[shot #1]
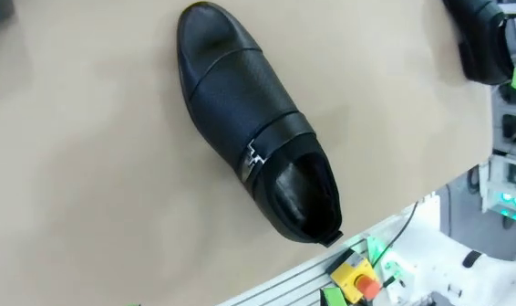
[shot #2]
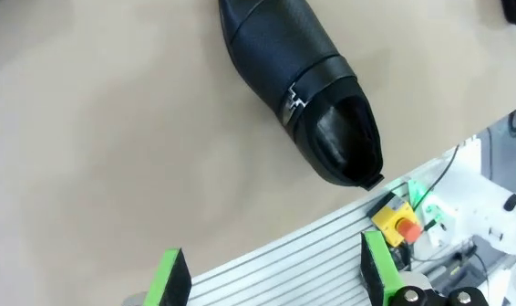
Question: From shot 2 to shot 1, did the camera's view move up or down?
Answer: up

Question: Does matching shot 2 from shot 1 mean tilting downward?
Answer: yes

